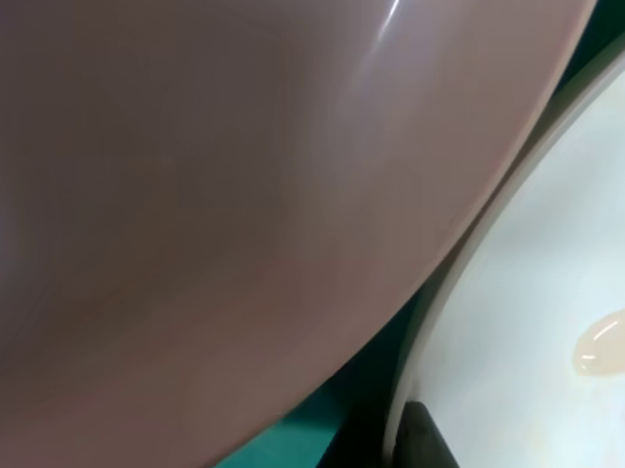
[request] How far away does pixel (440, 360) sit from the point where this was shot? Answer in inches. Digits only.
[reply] 3.7
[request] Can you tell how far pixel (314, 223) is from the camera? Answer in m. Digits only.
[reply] 0.086
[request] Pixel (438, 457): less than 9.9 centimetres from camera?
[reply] Yes.
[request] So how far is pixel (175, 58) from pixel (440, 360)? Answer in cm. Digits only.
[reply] 6.6
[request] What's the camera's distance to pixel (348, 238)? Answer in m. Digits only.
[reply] 0.084
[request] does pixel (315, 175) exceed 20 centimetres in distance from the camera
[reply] No.
